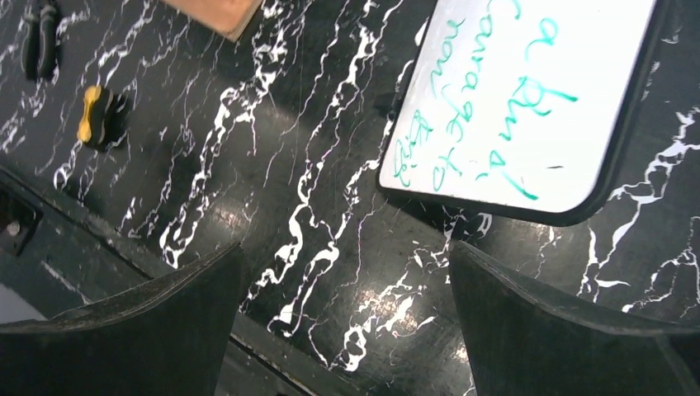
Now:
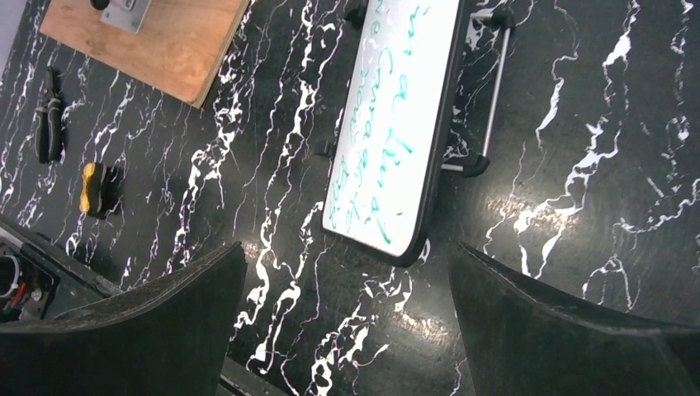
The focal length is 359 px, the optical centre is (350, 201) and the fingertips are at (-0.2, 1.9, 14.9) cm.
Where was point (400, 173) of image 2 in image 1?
[553, 123]
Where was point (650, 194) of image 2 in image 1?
out of view
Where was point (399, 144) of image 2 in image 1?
[547, 93]
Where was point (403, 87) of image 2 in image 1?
[548, 31]
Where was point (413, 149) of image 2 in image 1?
[581, 97]
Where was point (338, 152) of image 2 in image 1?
[406, 107]
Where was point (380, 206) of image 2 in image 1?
[508, 160]
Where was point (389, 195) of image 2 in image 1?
[528, 147]
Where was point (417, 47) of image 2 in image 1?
out of view
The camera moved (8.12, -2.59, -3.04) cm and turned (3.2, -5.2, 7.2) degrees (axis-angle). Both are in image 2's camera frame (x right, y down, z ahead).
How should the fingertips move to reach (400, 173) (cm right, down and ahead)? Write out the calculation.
In image 1: (553, 123)
Lens distortion: small
Without the rotation = (553, 123) rotated by (-3.2, 5.2, -7.2) degrees = (584, 112)
Shift in x = 584 - 400 = 184 px
Pixels from centre = 584 - 350 = 234 px
Depth = (focal length · move right - pixels from centre · move ahead) / shift = (359 · 8.12 - 234 · (-3.04)) / 184 = (2915.08 - (-711.36)) / 184 = 3626.44 / 184 = 19.7 cm
Right of the camera = (x - centre x) · depth / focal length = (400 - 350) · 19.7 / 359 = 2.7 cm
Down from the camera = (y - centre y) · depth / focal length = (173 - 201) · 19.7 / 359 = -1.5 cm
From the fingertips = (right, down, depth) - fingertips = (2.7, -1.5, 19.7) - (-0.2, 1.9, 14.9) = (2.9, -3.4, 4.8) cm
Would closing now pinch that exact spot? no
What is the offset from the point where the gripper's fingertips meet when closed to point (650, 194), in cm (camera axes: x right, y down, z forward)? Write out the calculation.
In image 1: out of view, so can't triangulate
Depth ≈ 27.5 cm
Right of the camera ≈ 23.3 cm
Down from the camera ≈ -0.6 cm
From the fingertips = (right, down, depth) - fingertips = (23.3, -0.6, 27.5) - (-0.2, 1.9, 14.9) = (23.5, -2.5, 12.6) cm
Would closing now pinch that exact spot? no
